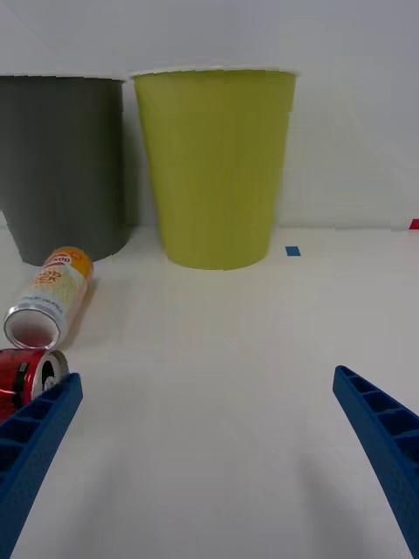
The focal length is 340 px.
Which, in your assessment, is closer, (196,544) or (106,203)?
(196,544)

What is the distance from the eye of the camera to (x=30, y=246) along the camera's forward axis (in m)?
0.456

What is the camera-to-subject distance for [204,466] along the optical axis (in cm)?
21.0

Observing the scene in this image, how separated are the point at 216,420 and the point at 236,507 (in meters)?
0.060

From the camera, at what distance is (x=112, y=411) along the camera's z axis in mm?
249

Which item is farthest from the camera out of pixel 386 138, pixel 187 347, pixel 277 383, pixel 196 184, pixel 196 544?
pixel 386 138

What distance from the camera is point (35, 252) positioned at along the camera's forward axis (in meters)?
0.459

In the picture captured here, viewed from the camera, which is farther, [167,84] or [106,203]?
[106,203]

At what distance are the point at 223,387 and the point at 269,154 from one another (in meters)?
0.274

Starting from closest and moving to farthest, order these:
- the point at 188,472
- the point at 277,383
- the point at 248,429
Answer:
the point at 188,472
the point at 248,429
the point at 277,383

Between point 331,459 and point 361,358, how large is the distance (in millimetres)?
111

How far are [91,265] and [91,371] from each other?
0.149m

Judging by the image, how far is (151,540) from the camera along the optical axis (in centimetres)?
17.4

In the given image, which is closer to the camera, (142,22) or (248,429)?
(248,429)

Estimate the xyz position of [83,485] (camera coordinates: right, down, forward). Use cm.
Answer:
(-7.4, 12.1, 20.0)

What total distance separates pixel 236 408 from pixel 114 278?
25.4cm

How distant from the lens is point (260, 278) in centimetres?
43.5

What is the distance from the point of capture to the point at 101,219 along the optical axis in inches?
18.38

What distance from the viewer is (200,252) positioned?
44.4 cm

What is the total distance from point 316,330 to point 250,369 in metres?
0.089

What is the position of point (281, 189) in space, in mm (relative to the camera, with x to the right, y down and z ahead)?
(122, -151, 571)

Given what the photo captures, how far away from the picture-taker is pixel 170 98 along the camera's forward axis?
0.354 m

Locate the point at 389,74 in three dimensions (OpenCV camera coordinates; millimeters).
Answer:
(258, -293, 483)
